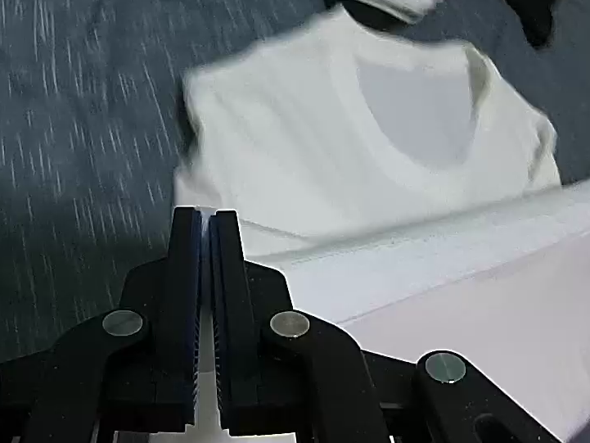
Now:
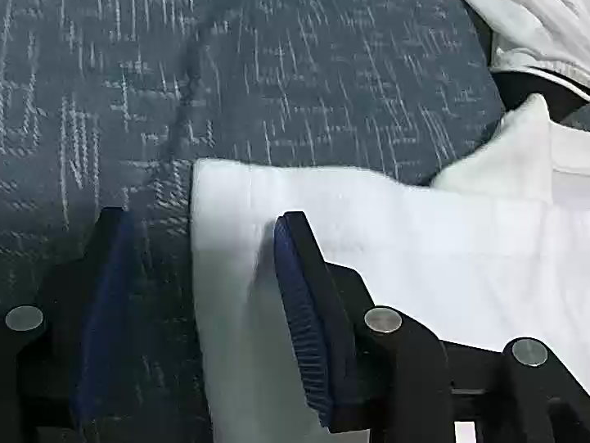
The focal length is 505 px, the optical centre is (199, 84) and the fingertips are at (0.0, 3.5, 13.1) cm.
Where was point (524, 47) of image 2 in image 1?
out of view
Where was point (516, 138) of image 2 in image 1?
[319, 33]
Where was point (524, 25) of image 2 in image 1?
out of view
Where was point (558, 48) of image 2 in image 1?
out of view
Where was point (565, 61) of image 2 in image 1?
out of view
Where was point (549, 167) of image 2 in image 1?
[353, 58]
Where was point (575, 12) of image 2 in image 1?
out of view
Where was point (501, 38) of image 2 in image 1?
out of view
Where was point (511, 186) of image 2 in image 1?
[315, 66]
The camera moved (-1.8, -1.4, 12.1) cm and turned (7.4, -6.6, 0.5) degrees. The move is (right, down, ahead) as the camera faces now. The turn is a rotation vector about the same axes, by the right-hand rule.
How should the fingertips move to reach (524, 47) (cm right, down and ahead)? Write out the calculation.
Same point in image 1: out of view, so can't triangulate
Depth ≈ 20.8 cm
Right of the camera ≈ 15.9 cm
Down from the camera ≈ -1.8 cm
From the fingertips = (right, down, depth) − fingertips = (15.9, -1.8, 20.8) − (0.0, 3.5, 13.1) = (15.9, -5.3, 7.7) cm
Between the fingers? no
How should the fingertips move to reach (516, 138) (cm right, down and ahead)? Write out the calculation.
Same point in image 1: (319, 33)
Lens distortion: too large to triangulate
Depth ≈ 16.8 cm
Right of the camera ≈ 12.4 cm
Down from the camera ≈ 2.1 cm
From the fingertips = (right, down, depth) − fingertips = (12.4, 2.1, 16.8) − (0.0, 3.5, 13.1) = (12.4, -1.4, 3.7) cm
Between the fingers? no
